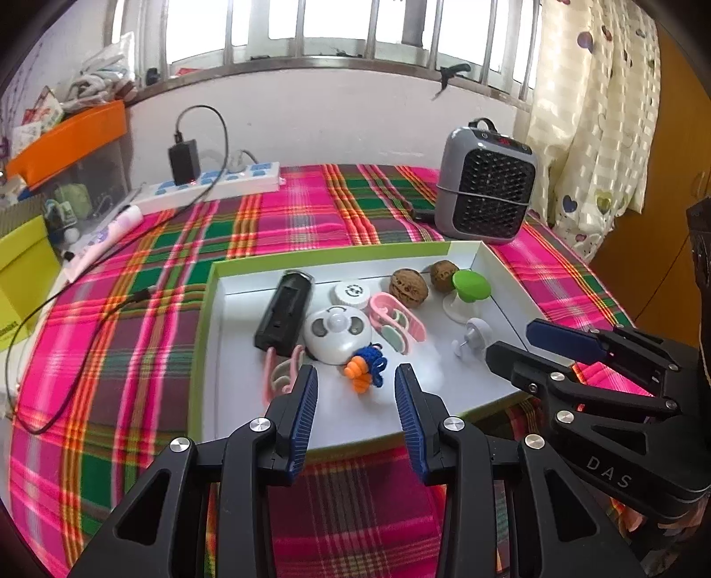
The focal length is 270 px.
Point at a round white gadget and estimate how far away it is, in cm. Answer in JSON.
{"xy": [351, 294], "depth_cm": 19.8}
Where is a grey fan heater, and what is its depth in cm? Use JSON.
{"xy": [487, 173], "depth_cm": 23.8}
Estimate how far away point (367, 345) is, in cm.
17.5
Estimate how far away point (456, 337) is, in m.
0.201
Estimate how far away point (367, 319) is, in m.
0.185
